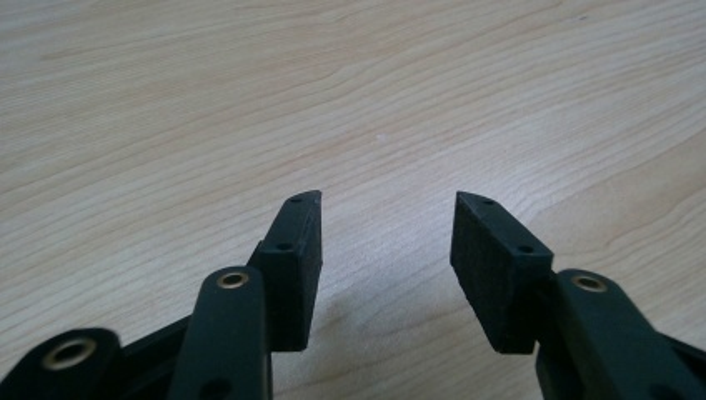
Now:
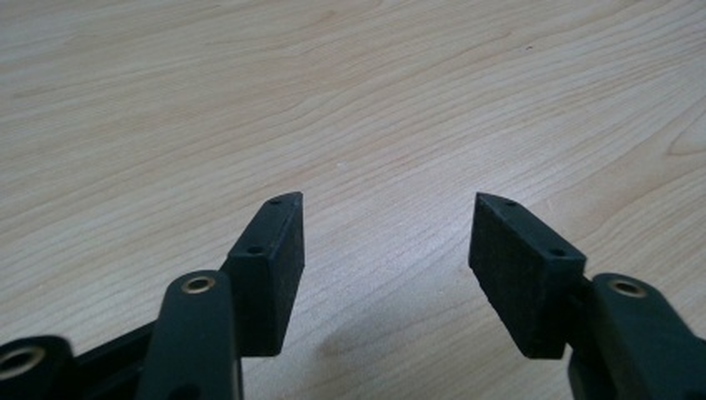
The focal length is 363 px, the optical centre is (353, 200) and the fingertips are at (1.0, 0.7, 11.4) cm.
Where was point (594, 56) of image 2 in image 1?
[658, 28]
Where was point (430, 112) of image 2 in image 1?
[476, 84]
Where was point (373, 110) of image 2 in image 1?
[414, 81]
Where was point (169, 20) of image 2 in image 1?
out of view
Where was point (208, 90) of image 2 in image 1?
[240, 56]
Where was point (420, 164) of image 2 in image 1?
[466, 139]
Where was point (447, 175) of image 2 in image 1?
[495, 152]
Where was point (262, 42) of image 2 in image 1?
[294, 7]
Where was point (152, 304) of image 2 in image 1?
[184, 274]
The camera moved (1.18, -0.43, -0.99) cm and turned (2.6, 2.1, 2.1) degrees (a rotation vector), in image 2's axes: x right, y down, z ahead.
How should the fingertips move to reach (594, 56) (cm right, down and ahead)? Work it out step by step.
In image 1: (658, 28)
Lens distortion: small
Corrected for the turn = (658, 28) rotated by (-2.6, -2.1, -2.1) degrees = (624, 42)
Parallax in x = 624 - 594 = 30 px
Pixels from centre = 624 - 353 = 271 px
Depth = (focal length × move right - pixels from centre × move ahead) / parallax = (363 × 1.18 - 271 × (-0.99)) / 30 = (428.34 - (-268.29)) / 30 = 696.63 / 30 = 23.2 cm
Right of the camera ≈ 15.6 cm
Down from the camera ≈ -9.3 cm
Offset = (right, down, depth) - fingertips = (15.6, -9.3, 23.2) - (1.0, 0.7, 11.4) = (14.6, -10.0, 11.8) cm
Between the fingers? no
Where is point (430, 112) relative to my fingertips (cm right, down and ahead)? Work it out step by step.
In image 1: (476, 84)
Lens distortion: small
Corrected for the turn = (476, 84) rotated by (-2.6, -2.1, -2.1) degrees = (456, 99)
Parallax in x = 456 - 430 = 26 px
Pixels from centre = 456 - 353 = 103 px
Depth = (focal length × move right - pixels from centre × move ahead) / parallax = (363 × 1.18 - 103 × (-0.99)) / 26 = (428.34 - (-101.97)) / 26 = 530.31 / 26 = 20.4 cm
Right of the camera = (x - centre x) × depth / focal length = (430 - 353) × 20.4 / 363 = 4.3 cm
Down from the camera = (y - centre y) × depth / focal length = (112 - 200) × 20.4 / 363 = -4.9 cm
Offset = (right, down, depth) - fingertips = (4.3, -4.9, 20.4) - (1.0, 0.7, 11.4) = (3.3, -5.6, 9.0) cm
Between the fingers? no
